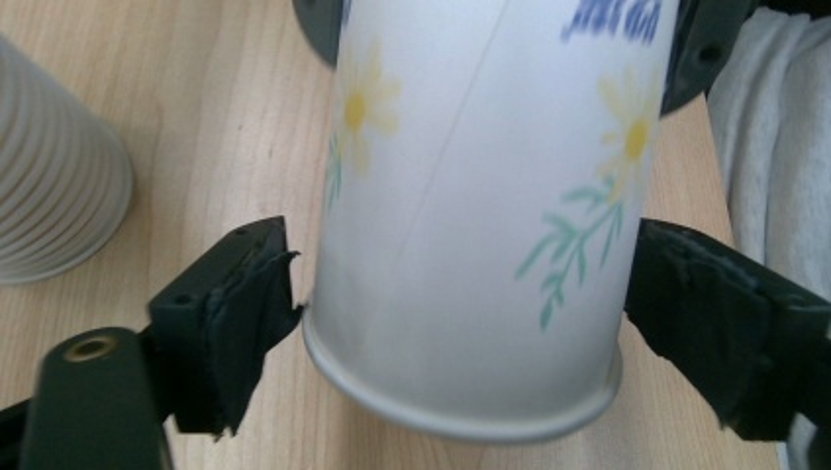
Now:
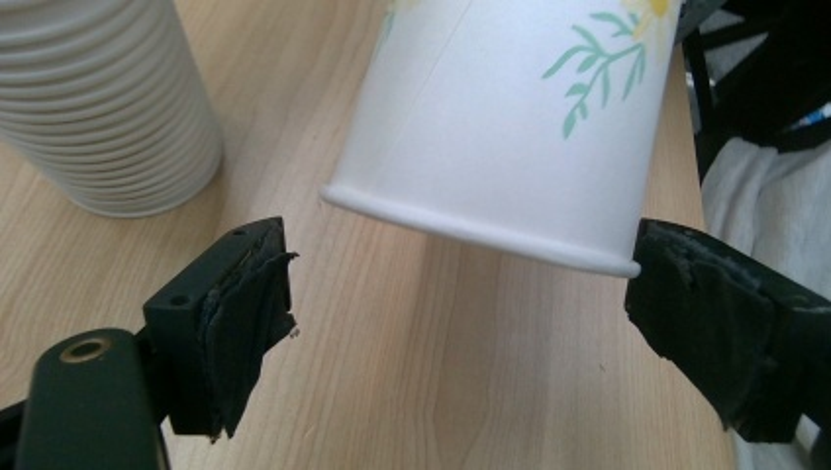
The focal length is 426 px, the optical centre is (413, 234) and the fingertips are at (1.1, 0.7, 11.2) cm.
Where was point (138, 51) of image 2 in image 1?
out of view
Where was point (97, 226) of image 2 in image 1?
[7, 297]
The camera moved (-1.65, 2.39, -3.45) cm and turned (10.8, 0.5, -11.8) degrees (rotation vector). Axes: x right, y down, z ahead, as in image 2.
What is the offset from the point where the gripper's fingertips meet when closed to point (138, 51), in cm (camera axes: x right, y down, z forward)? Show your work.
Same point in image 1: out of view, so can't triangulate
Depth by eye ~ 12.8 cm
Right of the camera ~ -8.4 cm
Down from the camera ~ -5.6 cm
Offset = (right, down, depth) - fingertips = (-8.4, -5.6, 12.8) - (1.1, 0.7, 11.2) = (-9.5, -6.3, 1.6) cm
Between the fingers? no
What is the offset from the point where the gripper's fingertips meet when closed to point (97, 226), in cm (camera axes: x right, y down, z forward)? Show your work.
Same point in image 1: (7, 297)
Lens distortion: small
Without the rotation = (7, 297) rotated by (-10.8, -0.5, 11.8) degrees = (-24, 293)
Parallax in x = -24 - 97 = -121 px
Pixels from centre = -24 - 413 = -437 px
Depth = (focal length * move right - pixels from centre * move ahead) / parallax = (426 * (-1.65) - (-437) * (-3.45)) / (-121) = (-702.9 - 1507.65) / (-121) = -2210.55 / (-121) = 18.3 cm
Right of the camera ~ -13.8 cm
Down from the camera ~ -0.3 cm
Offset = (right, down, depth) - fingertips = (-13.8, -0.3, 18.3) - (1.1, 0.7, 11.2) = (-14.9, -1.0, 7.1) cm
Between the fingers? no
